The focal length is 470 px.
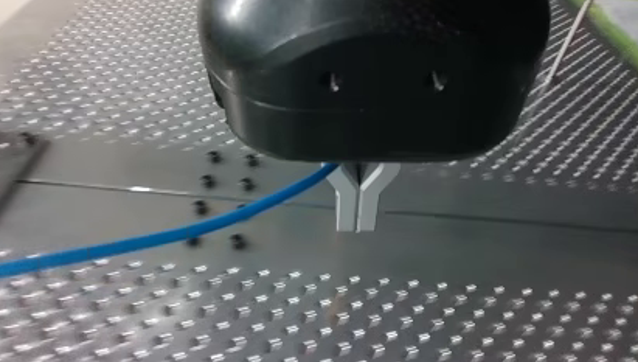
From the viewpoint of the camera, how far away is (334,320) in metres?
0.281

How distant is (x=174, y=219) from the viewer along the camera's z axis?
1.076ft

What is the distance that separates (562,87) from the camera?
0.572 meters

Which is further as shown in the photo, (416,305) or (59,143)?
(59,143)

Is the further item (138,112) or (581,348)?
(138,112)

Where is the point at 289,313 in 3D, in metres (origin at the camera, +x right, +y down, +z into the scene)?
(-0.018, 0.080, 0.282)

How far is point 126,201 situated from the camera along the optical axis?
0.336 metres

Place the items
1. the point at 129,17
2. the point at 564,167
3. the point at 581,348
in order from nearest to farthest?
the point at 581,348, the point at 564,167, the point at 129,17

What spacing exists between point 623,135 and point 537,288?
10.86 inches

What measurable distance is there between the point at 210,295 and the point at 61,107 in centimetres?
24.1

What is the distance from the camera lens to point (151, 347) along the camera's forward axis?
25.4cm

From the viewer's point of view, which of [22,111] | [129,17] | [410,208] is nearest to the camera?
[410,208]

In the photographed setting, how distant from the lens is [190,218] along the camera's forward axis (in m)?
0.331

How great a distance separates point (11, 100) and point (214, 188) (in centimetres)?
20.7

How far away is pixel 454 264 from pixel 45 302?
257 millimetres

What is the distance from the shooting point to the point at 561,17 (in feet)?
2.530

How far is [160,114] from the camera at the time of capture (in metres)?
0.423

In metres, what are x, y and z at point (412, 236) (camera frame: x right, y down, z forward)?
(0.069, 0.041, 0.346)

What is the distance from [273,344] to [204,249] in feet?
0.275

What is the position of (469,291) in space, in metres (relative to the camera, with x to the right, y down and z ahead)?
(0.101, 0.074, 0.313)

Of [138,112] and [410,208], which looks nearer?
[410,208]

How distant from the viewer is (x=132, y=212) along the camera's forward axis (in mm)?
328

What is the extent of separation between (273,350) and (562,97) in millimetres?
468
